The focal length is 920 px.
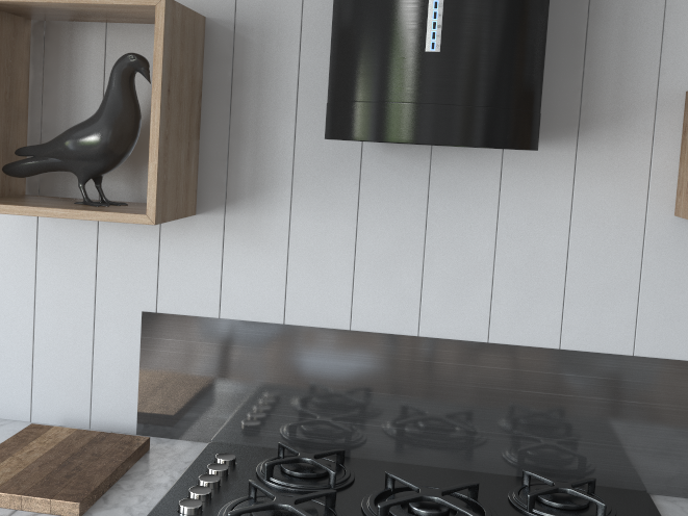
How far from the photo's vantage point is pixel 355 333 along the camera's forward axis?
2.09m

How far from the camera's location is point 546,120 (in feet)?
6.53

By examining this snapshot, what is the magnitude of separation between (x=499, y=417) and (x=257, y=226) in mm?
687

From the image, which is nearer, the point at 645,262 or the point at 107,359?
the point at 645,262

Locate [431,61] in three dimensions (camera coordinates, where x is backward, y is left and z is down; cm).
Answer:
(-160, -15, -34)

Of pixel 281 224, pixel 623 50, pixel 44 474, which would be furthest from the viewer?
pixel 281 224

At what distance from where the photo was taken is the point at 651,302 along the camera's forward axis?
2.01 metres

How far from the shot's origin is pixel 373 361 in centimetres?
210

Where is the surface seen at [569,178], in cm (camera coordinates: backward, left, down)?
(-200, -48, -17)

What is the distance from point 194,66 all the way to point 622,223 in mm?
986

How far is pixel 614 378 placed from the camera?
2036 mm

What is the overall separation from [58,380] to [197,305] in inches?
15.6

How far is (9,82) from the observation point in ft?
6.64

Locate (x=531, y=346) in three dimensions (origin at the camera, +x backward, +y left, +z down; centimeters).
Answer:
(-205, -41, 19)

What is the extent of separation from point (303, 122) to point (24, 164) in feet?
2.04

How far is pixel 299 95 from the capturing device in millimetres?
2047

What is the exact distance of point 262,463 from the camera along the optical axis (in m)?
2.01

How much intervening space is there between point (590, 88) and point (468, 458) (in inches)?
33.5

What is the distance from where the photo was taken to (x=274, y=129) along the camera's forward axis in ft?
6.77

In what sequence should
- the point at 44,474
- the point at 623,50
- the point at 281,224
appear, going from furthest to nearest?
the point at 281,224, the point at 623,50, the point at 44,474

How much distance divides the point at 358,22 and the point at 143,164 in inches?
27.7

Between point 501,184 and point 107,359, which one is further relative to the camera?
point 107,359

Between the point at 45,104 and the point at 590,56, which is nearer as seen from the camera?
the point at 590,56
